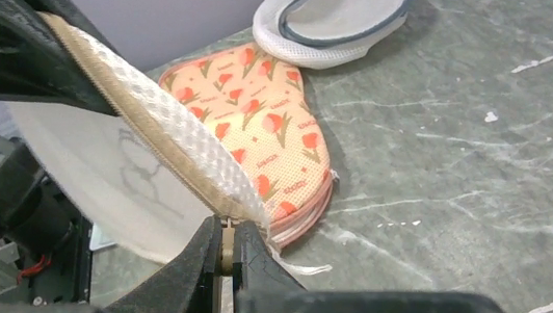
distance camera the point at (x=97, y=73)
15.4 centimeters
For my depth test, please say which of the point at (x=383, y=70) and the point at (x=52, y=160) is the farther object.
The point at (x=383, y=70)
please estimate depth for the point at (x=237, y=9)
67.7 centimeters
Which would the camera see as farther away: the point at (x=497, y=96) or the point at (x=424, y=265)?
The point at (x=497, y=96)
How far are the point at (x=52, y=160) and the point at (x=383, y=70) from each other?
40.9 centimeters
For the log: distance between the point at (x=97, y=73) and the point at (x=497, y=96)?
41.5 centimeters
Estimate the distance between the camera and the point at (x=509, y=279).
34.3 centimeters
